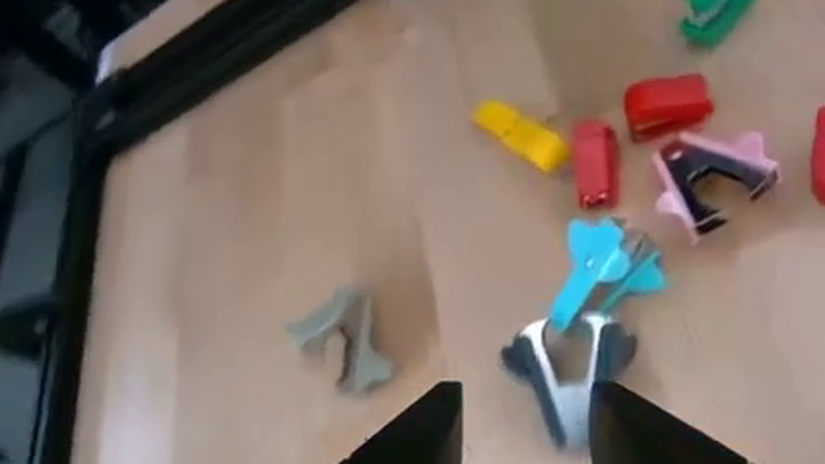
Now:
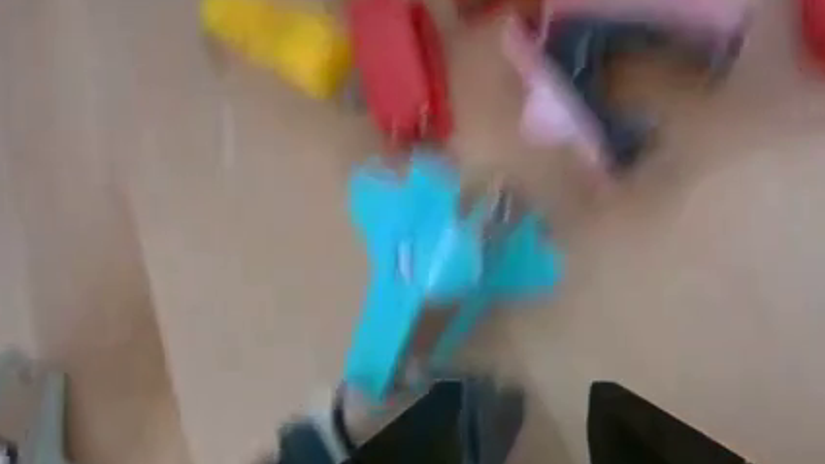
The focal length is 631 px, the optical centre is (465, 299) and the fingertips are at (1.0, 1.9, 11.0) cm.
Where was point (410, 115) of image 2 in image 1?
[597, 191]
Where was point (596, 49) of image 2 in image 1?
[700, 172]
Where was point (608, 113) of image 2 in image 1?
[698, 203]
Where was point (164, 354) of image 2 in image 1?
[434, 297]
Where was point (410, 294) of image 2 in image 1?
[591, 279]
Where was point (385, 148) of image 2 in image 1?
[578, 205]
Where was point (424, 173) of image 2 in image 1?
[606, 224]
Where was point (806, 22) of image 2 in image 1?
[811, 173]
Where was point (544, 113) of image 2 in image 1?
[668, 200]
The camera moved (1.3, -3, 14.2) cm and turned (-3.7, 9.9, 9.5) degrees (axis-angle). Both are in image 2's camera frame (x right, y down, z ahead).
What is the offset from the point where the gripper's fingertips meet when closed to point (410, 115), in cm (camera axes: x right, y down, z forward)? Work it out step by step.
Same point in image 1: (597, 191)
Lens distortion: small
Corrected for the turn = (597, 191) rotated by (3.7, -9.9, -9.5) degrees = (465, 140)
Shift in x = 465 − 410 = 55 px
Pixels from centre = 465 − 465 = 0 px
Depth = (focal length × move right − pixels from centre × move ahead) / shift = (631 × 1.3 − 0 × 14.2) / 55 = (820.3 − 0) / 55 = 820.3 / 55 = 14.9 cm
Right of the camera = (x − centre x) × depth / focal length = (410 − 465) × 14.9 / 631 = -1.3 cm
Down from the camera = (y − centre y) × depth / focal length = (115 − 299) × 14.9 / 631 = -4.3 cm
Offset = (right, down, depth) − fingertips = (-1.3, -4.3, 14.9) − (1.0, 1.9, 11.0) = (-2.3, -6.2, 3.9) cm
Between the fingers? no
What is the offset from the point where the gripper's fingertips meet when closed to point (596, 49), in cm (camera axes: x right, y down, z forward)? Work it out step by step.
Same point in image 1: (700, 172)
Lens distortion: small
Corrected for the turn = (700, 172) rotated by (3.7, -9.9, -9.5) degrees = (559, 108)
Shift in y = 108 − 49 = 59 px
Pixels from centre = 108 − 299 = -191 px
Depth = (focal length × move down − pixels from centre × move ahead) / shift = (631 × (-3) − (-191) × 14.2) / 59 = (-1893 − (-2712.2)) / 59 = 819.2 / 59 = 13.9 cm
Right of the camera = (x − centre x) × depth / focal length = (596 − 465) × 13.9 / 631 = 2.9 cm
Down from the camera = (y − centre y) × depth / focal length = (49 − 299) × 13.9 / 631 = -5.5 cm
Offset = (right, down, depth) − fingertips = (2.9, -5.5, 13.9) − (1.0, 1.9, 11.0) = (1.9, -7.4, 2.9) cm
Between the fingers? no
